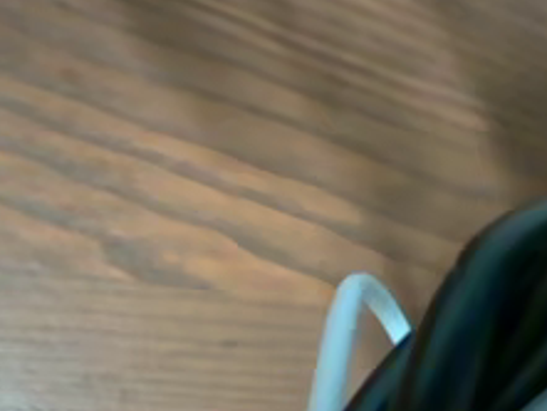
what depth is point (310, 159) at
I need it in cm.
=> ~28.4 centimetres.
how far away is point (251, 40) from point (137, 134)
I need it in cm.
=> ~5.1 centimetres.
Distance, point (28, 394) to point (87, 409) in cm?
=> ~1.9 centimetres.
